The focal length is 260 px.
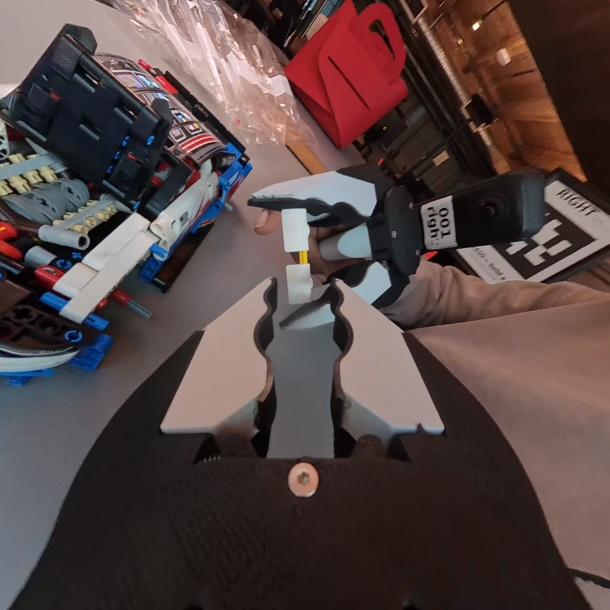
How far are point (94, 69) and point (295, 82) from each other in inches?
36.35

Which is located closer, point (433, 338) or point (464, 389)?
point (464, 389)

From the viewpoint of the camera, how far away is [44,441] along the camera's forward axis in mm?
103

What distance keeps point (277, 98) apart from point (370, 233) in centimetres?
46.9

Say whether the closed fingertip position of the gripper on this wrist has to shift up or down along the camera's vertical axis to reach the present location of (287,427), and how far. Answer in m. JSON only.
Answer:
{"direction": "down", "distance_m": 0.106}

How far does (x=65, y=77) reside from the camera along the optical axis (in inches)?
4.19

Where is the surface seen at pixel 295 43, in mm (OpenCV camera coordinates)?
(-80, -2166, 2121)

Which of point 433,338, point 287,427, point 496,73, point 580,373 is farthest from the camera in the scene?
point 496,73

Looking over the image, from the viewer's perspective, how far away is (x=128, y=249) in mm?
128

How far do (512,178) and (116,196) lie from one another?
0.746 ft

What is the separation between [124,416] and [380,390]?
0.224 ft

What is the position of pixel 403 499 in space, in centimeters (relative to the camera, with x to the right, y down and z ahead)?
(1.8, 3.6, 4.7)

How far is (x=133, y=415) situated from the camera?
65 mm

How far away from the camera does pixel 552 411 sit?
0.20 meters

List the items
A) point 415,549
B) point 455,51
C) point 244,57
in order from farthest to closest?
point 455,51 → point 244,57 → point 415,549

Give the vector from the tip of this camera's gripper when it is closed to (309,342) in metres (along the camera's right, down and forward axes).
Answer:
(0.004, 0.053, 0.112)

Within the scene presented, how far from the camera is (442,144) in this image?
3.62 metres

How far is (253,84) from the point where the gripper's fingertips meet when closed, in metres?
0.47

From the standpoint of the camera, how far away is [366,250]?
21.4 cm

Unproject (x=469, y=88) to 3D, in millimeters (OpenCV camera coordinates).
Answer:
(3116, -4098, 4851)

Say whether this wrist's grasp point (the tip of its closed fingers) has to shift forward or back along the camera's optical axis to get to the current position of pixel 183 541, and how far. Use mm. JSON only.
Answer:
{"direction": "back", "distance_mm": 110}

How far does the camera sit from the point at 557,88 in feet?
9.96

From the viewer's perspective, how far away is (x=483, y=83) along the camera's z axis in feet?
15.29

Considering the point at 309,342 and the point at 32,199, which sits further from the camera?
the point at 309,342

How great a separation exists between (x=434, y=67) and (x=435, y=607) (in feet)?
23.04

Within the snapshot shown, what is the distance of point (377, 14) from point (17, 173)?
983 millimetres

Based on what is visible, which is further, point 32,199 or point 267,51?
point 267,51
